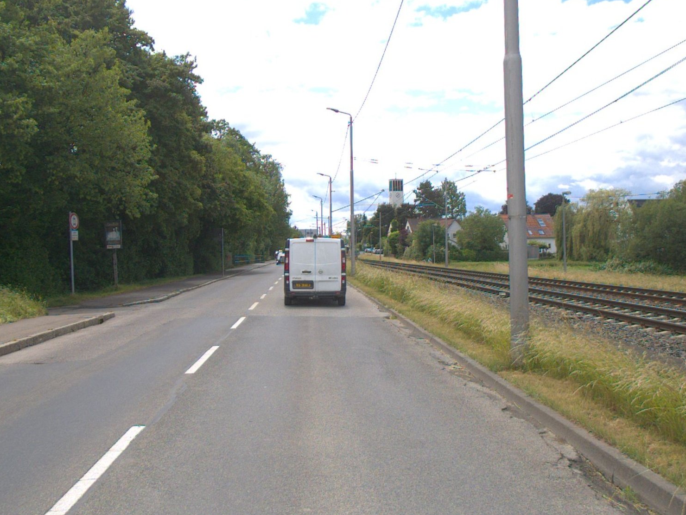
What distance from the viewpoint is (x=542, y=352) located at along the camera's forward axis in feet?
29.5

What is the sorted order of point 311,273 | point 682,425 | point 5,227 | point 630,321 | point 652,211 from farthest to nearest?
point 652,211
point 5,227
point 311,273
point 630,321
point 682,425

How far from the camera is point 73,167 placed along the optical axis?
27.5 m

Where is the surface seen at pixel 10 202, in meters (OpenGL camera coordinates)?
(-12.97, 2.05, -28.86)

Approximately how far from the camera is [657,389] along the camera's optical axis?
19.7ft

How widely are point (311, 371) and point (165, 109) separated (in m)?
28.0

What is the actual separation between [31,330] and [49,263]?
16159mm

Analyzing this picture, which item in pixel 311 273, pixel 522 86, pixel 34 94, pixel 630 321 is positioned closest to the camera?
pixel 522 86

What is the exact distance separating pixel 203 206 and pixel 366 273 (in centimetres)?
1715

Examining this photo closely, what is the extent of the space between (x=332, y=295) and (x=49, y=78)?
12.6 m

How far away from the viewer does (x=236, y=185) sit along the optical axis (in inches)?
2287

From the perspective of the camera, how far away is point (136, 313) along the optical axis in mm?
21245

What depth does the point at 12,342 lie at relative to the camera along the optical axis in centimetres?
1332

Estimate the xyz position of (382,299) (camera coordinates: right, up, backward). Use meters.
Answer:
(1.24, -1.25, -23.37)

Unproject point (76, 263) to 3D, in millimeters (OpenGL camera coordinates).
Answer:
(-12073, -264, -33663)

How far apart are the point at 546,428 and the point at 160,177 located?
30877 millimetres

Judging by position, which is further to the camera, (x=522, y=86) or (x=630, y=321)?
(x=630, y=321)

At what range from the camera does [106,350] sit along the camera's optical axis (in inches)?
517

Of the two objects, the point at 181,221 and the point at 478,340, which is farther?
the point at 181,221

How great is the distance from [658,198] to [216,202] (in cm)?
4482

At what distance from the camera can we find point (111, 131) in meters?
26.3

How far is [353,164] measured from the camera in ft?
137
